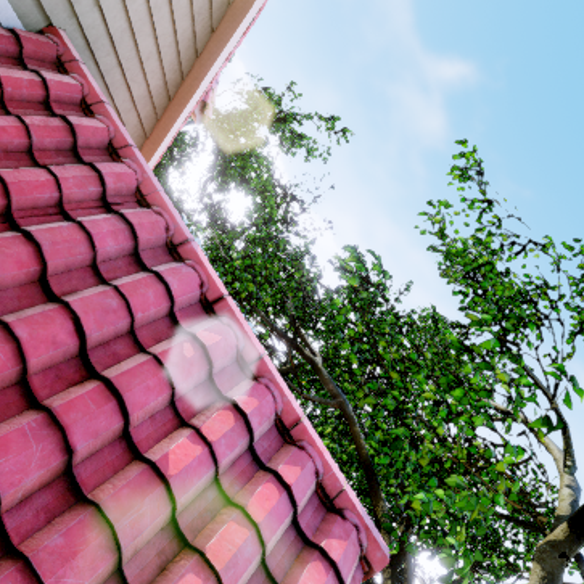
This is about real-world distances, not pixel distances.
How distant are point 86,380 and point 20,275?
0.77 m

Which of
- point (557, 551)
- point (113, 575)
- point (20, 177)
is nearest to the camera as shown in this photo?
point (113, 575)

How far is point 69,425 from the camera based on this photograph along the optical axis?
2.80m

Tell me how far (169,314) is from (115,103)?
3724 millimetres

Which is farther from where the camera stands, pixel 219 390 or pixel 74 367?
pixel 219 390

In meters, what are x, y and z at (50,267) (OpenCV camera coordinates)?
(-1.59, -0.16, 3.20)

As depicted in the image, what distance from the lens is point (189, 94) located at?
21.9 feet

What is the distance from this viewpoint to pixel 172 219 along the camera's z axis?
14.0 feet

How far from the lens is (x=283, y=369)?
78.0 ft

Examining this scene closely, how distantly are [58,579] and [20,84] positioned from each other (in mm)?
3416

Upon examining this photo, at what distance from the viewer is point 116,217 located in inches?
151

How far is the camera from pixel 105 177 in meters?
3.90

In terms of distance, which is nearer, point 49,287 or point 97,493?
point 97,493

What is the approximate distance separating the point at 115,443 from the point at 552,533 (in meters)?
6.31

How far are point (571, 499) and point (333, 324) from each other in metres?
9.22

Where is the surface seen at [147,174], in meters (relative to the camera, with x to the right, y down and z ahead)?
(-1.29, -1.04, 4.31)

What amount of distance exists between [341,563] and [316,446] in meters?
0.76

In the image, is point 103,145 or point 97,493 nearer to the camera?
point 97,493

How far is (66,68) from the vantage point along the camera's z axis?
14.1ft

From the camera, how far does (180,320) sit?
153 inches

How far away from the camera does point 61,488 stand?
9.01ft

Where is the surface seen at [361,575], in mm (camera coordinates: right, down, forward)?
(443, 1973, 4073)

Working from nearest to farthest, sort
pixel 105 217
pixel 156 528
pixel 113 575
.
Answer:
pixel 113 575
pixel 156 528
pixel 105 217
